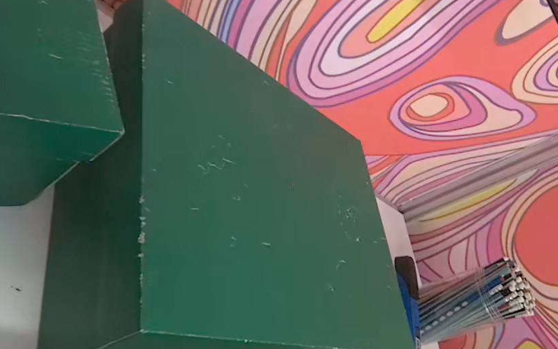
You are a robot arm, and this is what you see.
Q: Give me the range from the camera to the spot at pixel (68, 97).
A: 253 mm
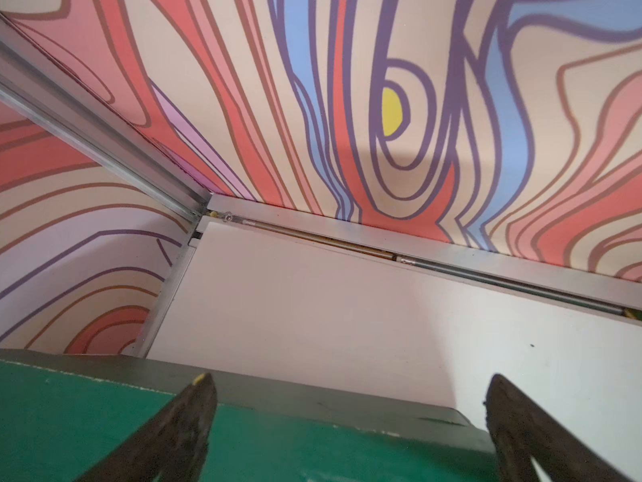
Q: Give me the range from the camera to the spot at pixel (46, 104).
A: 220 mm
